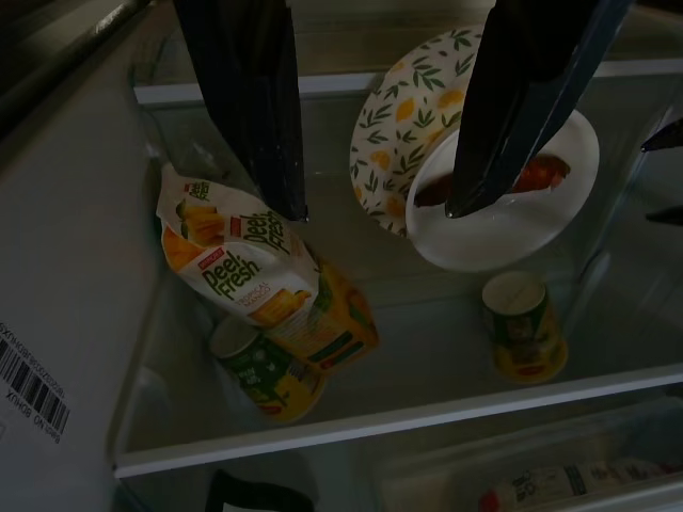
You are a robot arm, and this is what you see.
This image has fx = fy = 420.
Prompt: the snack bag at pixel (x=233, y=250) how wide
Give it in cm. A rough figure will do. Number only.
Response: 6

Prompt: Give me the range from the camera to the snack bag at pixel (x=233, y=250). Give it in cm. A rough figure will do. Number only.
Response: 22

